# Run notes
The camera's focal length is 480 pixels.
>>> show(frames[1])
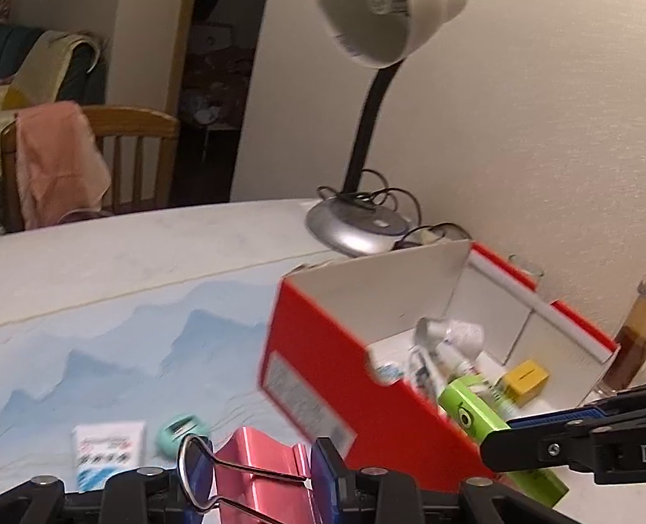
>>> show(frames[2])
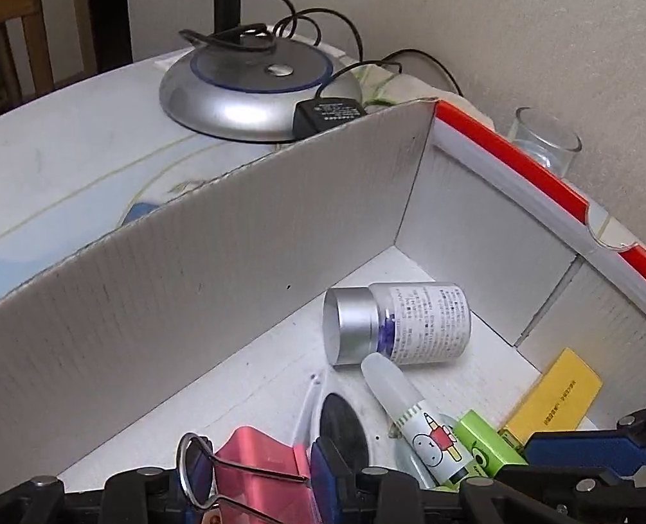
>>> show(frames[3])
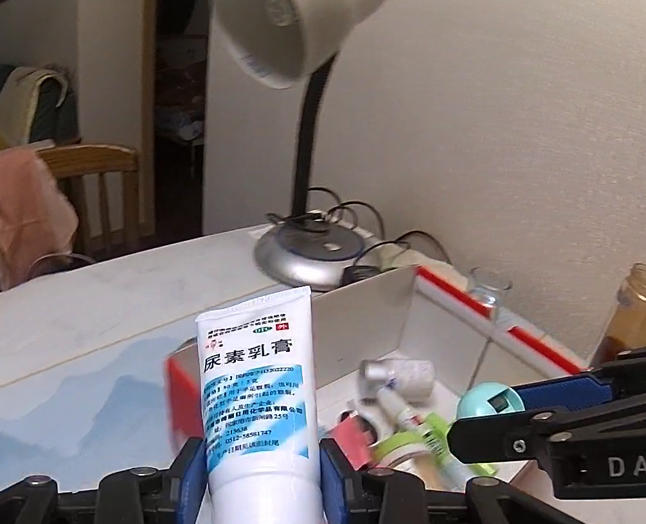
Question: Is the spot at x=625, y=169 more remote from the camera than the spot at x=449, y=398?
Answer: yes

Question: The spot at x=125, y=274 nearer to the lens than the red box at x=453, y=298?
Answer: no

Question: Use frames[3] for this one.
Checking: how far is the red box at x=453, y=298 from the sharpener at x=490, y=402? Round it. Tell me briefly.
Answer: The distance is about 28 cm.

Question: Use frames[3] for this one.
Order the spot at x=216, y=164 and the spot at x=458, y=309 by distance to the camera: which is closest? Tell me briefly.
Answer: The spot at x=458, y=309 is nearer the lens.

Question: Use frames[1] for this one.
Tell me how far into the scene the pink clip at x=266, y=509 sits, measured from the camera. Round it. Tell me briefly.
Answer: It's roughly 12 cm from the lens.

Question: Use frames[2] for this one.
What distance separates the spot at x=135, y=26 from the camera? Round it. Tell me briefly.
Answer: About 89 cm from the camera.

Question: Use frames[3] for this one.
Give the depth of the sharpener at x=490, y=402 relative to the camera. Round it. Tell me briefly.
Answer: It's about 19 cm away.

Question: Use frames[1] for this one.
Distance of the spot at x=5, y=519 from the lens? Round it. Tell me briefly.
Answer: Depth: 7 cm.

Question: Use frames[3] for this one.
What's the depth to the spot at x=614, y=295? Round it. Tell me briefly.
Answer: That's 61 cm.

